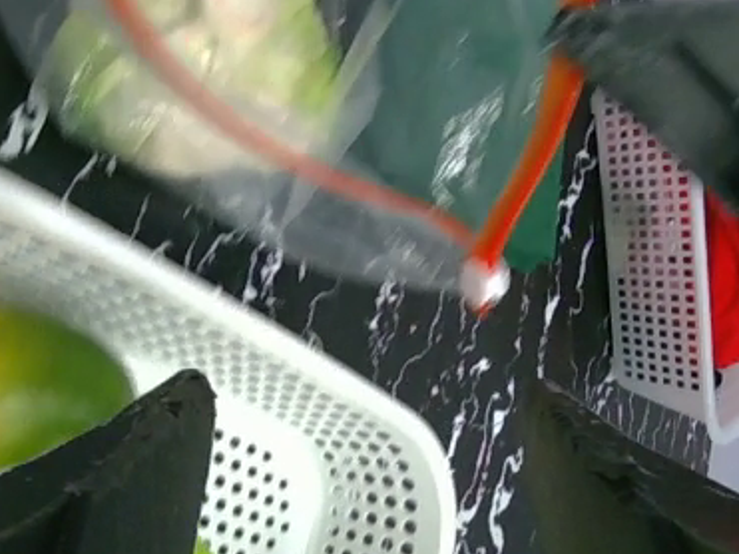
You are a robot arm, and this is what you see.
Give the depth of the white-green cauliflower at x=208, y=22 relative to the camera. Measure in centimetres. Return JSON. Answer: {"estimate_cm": 30.4}
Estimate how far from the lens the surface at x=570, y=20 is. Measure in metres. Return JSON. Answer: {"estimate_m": 0.230}
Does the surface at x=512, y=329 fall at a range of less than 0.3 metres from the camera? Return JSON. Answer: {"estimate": false}
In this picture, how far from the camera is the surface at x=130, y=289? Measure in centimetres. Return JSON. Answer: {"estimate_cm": 29.3}
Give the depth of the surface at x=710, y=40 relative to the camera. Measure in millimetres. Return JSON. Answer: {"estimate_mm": 219}
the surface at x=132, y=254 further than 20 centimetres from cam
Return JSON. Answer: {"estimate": true}
